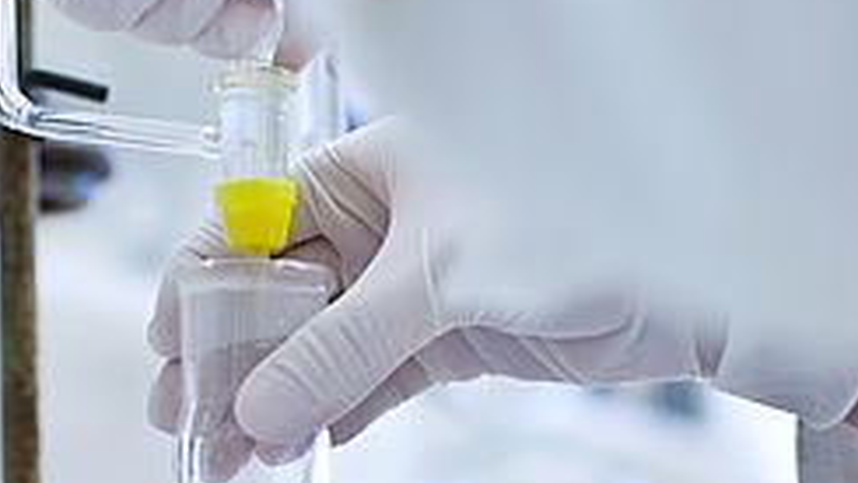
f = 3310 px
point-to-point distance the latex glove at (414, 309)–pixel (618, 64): 26.9 cm
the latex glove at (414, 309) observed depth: 90.7 cm
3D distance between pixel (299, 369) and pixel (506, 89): 23.0 cm
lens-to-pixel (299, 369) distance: 87.1 cm
